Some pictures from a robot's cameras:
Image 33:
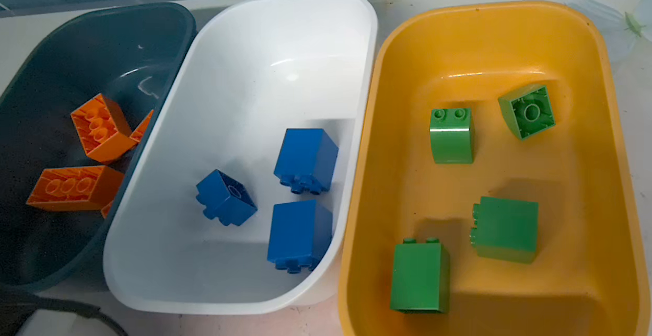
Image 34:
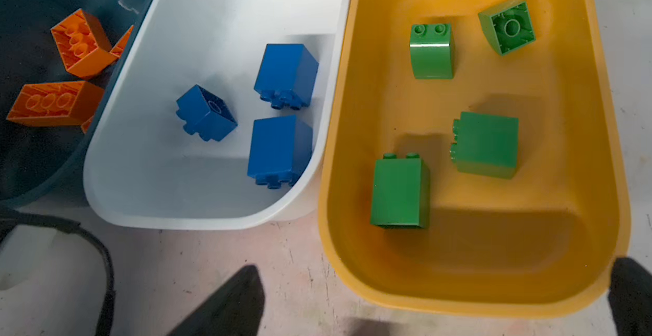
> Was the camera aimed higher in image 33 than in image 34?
yes
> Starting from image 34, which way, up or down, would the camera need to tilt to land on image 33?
up
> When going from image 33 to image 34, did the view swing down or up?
down
